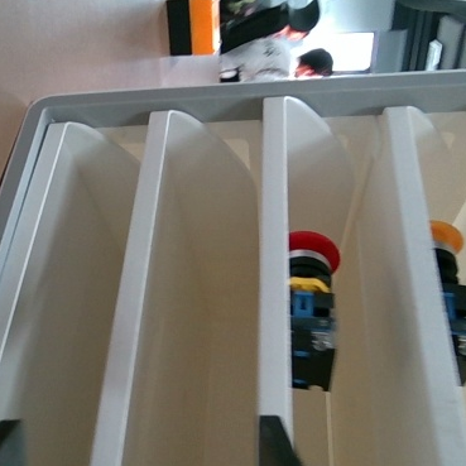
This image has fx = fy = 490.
Euclidean distance, fingertips → the drawers at x=143, y=322?
[1] 32 mm
[2] 68 mm
[3] 148 mm
2

